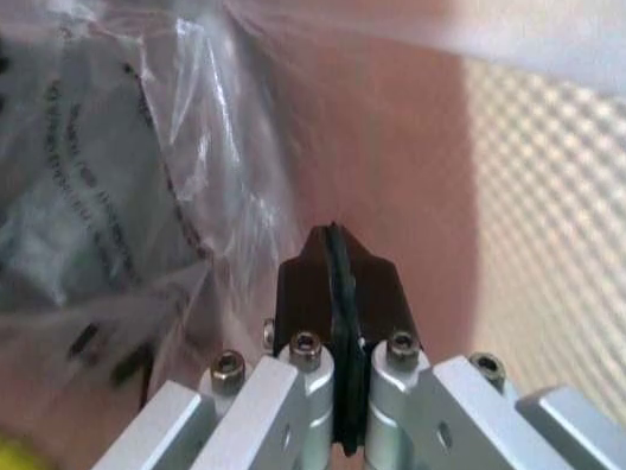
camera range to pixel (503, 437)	6 cm.
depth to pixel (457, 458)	7 cm.
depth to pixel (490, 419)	7 cm.
